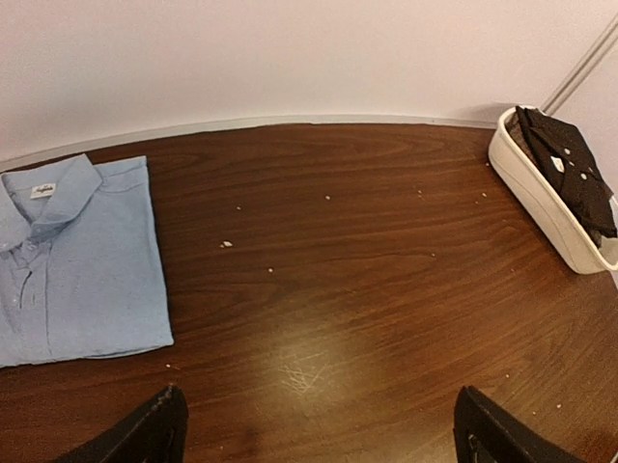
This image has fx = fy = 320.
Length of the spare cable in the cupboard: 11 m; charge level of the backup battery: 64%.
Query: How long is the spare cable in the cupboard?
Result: 11 m
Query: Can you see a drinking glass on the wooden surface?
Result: No, there is no drinking glass in view.
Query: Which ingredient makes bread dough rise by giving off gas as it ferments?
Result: Yeast
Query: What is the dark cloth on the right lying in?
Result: A white bin
Query: Where along the depth axis is the white neck label @ (42, 191), counting from the camera? Answer in metres.
Result: The depth is 0.278 metres.
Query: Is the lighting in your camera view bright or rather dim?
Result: Rather dim
